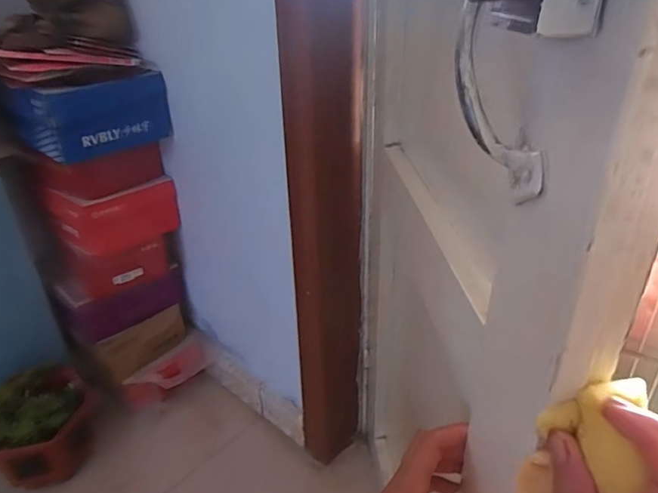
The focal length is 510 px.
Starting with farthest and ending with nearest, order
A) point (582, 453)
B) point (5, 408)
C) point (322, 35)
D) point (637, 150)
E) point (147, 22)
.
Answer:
point (5, 408) → point (147, 22) → point (322, 35) → point (582, 453) → point (637, 150)

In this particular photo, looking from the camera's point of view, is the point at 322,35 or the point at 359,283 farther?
the point at 359,283

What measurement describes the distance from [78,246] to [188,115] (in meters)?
0.33

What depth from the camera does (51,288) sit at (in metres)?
0.98

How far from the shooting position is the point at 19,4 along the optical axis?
0.94m

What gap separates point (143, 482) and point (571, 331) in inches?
37.14

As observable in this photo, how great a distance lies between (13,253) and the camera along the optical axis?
1.18 meters

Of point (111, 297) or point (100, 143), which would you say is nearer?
point (100, 143)

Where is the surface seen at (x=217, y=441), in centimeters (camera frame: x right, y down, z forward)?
(-23.5, 40.9, 104.7)

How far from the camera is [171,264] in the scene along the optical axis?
1.09m

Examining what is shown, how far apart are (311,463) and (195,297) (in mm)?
438

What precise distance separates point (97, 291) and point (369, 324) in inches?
21.46

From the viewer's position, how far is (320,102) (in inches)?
27.13

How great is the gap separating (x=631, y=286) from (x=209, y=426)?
99.2cm

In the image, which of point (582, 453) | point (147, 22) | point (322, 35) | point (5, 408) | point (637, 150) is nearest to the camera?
point (637, 150)

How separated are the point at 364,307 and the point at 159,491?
53.1 centimetres

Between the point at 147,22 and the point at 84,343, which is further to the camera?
the point at 84,343

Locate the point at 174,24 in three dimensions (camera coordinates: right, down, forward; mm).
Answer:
(-269, -385, 860)

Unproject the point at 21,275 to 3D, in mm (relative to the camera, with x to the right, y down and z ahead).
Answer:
(-789, 76, 1244)

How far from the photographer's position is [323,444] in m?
0.97

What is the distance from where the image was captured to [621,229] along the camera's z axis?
23.3 cm

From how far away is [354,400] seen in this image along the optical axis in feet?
3.42

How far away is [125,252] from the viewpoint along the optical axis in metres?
1.00
